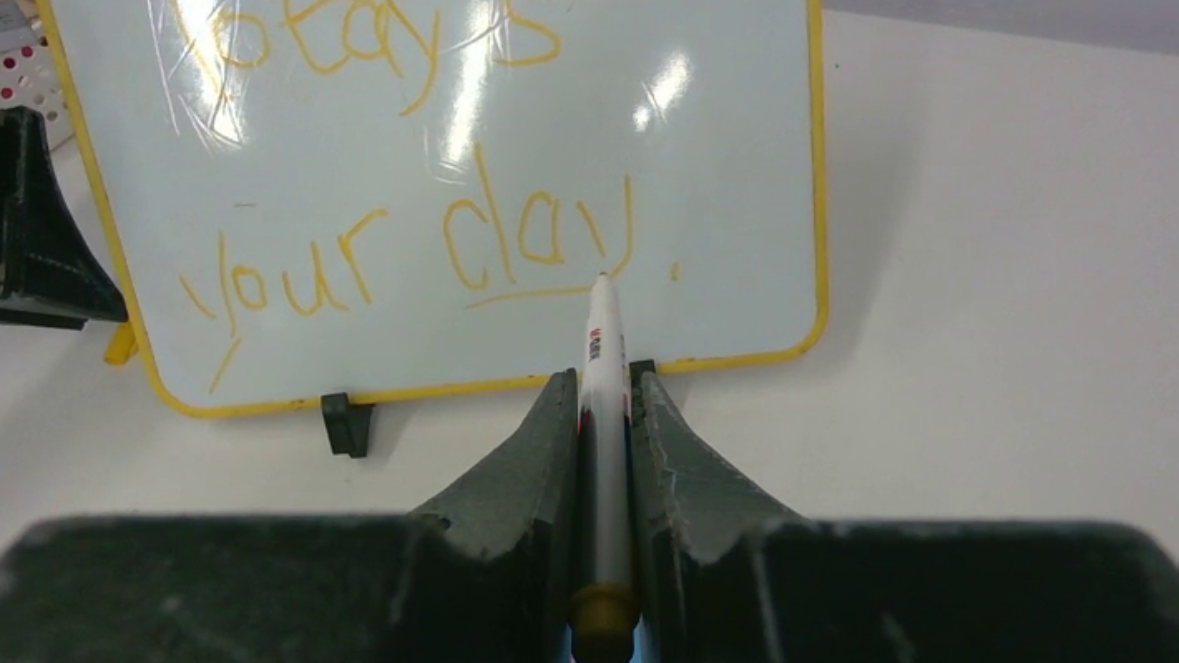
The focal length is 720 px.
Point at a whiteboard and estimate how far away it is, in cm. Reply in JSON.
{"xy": [439, 107], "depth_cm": 33.2}
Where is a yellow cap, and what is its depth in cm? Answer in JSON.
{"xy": [605, 600], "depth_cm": 9.1}
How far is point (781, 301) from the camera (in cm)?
36.0
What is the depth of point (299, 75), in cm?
32.7
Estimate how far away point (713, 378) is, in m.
0.396
